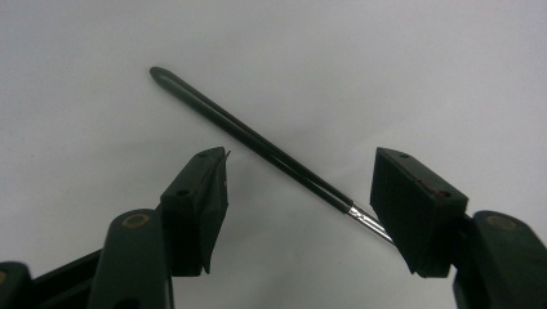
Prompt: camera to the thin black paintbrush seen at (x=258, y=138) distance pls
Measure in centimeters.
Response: Roughly 12.0 cm.

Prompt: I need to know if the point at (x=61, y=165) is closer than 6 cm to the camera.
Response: No.

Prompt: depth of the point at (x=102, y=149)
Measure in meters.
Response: Roughly 0.114 m.

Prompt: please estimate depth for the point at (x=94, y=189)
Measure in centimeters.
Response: Roughly 11.6 cm.

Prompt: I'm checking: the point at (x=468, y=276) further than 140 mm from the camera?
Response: No.

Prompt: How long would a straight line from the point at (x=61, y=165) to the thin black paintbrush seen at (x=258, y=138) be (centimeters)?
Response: Roughly 8.1 cm.

